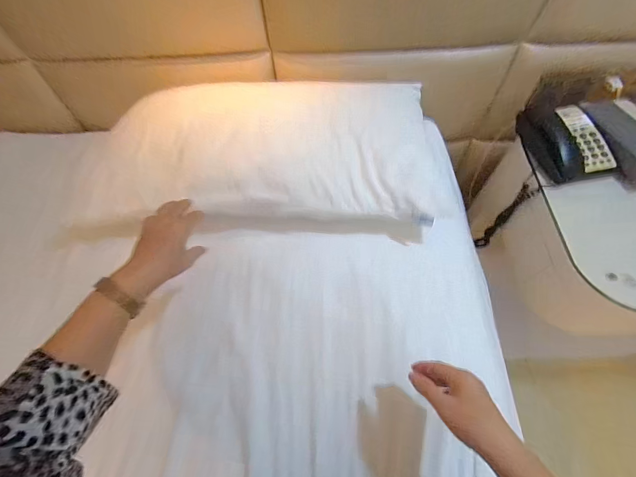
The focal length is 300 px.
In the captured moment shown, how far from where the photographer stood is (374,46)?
32.69 inches

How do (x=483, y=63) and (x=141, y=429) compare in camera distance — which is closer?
(x=141, y=429)

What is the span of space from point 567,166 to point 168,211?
2.704ft

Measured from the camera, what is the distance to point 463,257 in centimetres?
63.5

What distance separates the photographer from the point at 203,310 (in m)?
0.602

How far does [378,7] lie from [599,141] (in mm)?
626

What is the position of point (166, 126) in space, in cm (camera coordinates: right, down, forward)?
(-31.4, -23.2, 61.6)

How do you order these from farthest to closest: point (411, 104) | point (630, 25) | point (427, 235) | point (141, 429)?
1. point (630, 25)
2. point (411, 104)
3. point (427, 235)
4. point (141, 429)

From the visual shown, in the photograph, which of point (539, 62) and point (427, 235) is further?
point (539, 62)

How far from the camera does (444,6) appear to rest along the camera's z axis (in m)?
0.753

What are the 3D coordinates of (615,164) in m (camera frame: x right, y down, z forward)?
(0.671, -0.167, 0.670)

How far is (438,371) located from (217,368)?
0.383 meters

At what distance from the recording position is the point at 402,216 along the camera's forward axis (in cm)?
59.5

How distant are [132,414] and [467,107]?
110.4 cm

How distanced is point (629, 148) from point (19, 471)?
112.0cm

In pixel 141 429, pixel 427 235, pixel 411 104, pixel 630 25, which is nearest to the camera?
pixel 141 429

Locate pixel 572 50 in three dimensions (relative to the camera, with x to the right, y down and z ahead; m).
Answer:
(0.650, -0.482, 0.759)

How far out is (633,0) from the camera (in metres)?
0.895

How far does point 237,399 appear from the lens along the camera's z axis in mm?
521

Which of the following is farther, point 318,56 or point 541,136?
point 318,56

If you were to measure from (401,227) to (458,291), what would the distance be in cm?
17.6

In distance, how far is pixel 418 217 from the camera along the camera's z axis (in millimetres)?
589

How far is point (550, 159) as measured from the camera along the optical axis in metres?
0.692
